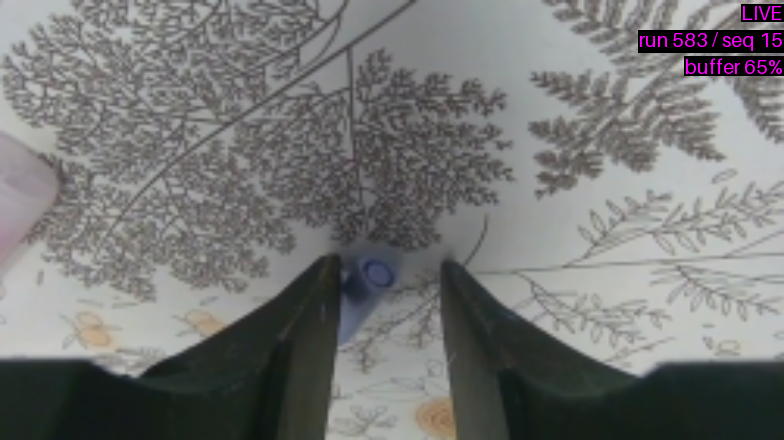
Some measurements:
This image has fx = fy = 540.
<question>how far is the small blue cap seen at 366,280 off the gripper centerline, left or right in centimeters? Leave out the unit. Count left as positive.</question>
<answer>0.7</answer>
